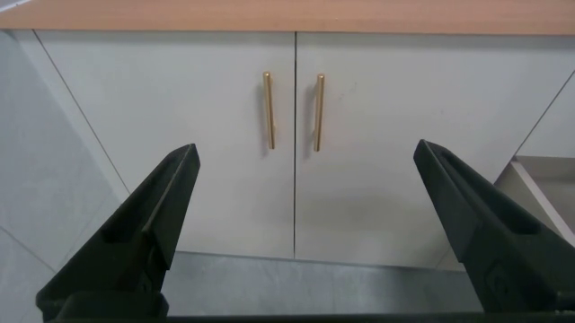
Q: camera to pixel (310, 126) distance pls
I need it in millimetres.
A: 503 mm.
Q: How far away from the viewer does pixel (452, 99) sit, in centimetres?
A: 44.6 cm.
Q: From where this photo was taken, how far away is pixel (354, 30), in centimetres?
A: 37.5 cm.
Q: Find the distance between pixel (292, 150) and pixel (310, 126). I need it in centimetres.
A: 6.7 cm.
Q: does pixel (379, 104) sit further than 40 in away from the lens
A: No.
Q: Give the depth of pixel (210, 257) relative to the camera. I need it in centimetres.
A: 104.1 cm.
